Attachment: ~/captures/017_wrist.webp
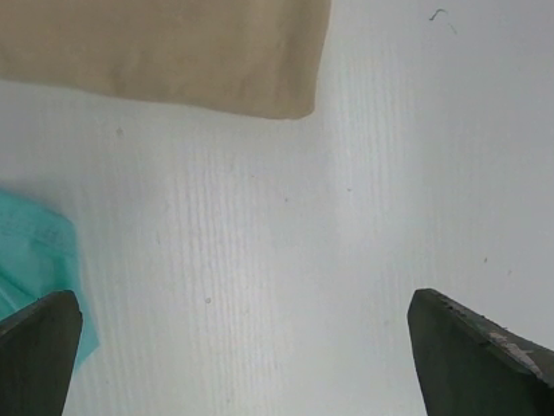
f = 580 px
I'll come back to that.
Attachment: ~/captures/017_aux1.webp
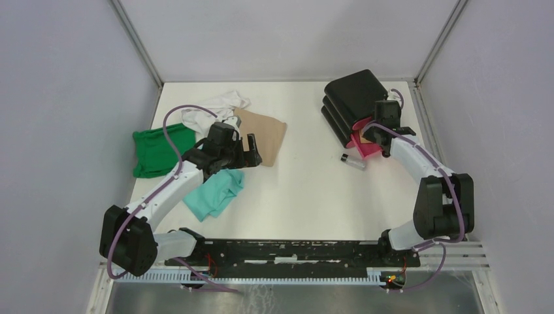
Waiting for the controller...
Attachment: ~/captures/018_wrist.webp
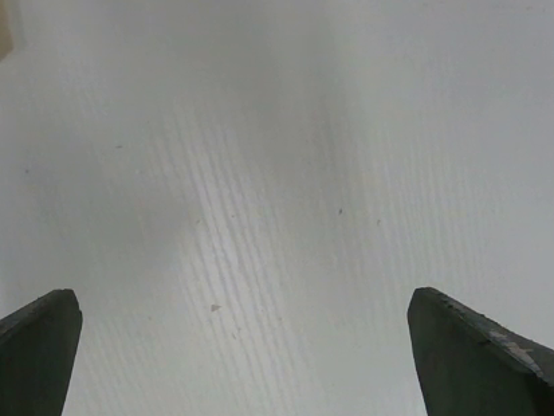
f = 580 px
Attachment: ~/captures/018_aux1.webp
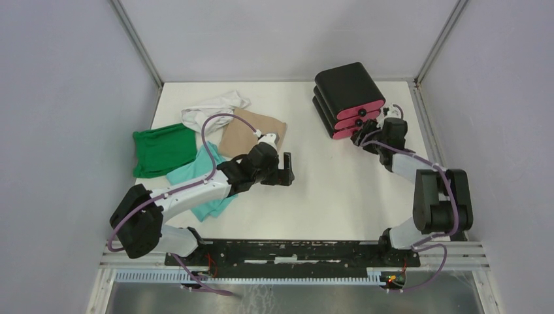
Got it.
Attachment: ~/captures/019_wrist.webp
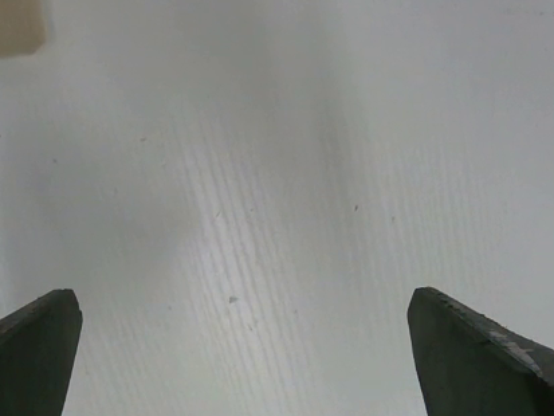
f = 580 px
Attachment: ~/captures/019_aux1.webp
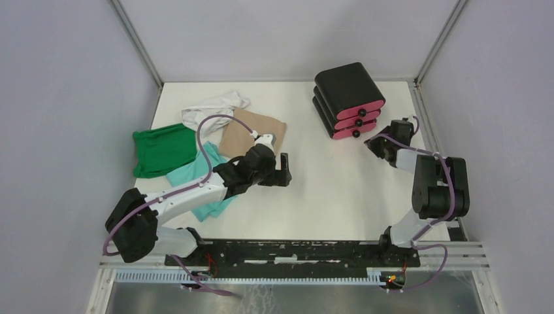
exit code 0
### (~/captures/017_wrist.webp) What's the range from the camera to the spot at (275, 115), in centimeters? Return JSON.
{"estimate_cm": 25.3}

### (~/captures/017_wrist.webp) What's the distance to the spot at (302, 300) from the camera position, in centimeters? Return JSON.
{"estimate_cm": 28.7}

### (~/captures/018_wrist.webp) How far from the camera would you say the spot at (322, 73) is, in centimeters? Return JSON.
{"estimate_cm": 24.8}

